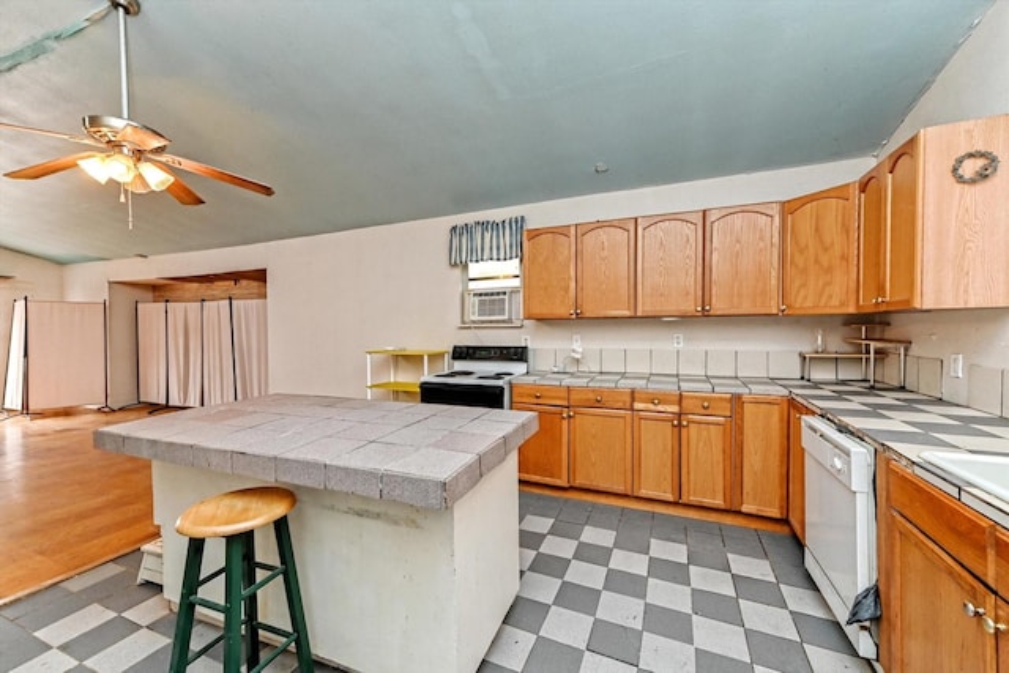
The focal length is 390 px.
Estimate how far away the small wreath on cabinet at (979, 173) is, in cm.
147.1
